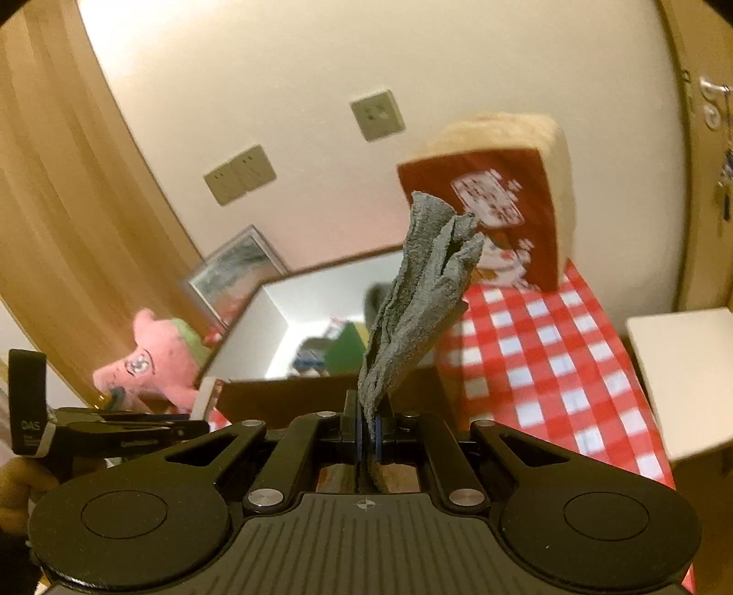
> depth from camera for point (389, 82)
[A] 26 cm [B] 54 cm
B
> Is point (465, 384) set back farther from the camera than the grey towel at (421, 302)?
[A] No [B] Yes
B
> which is nearer, point (423, 111) or point (648, 283)
[A] point (648, 283) [B] point (423, 111)
B
> depth of point (141, 379)
[A] 85 cm [B] 51 cm
B
> the camera and point (334, 184) more than 40 cm apart?
[A] No [B] Yes
B
> In this picture, how far from the camera is point (527, 241)?
[A] 90 cm [B] 191 cm [C] 407 cm [D] 42 cm
D
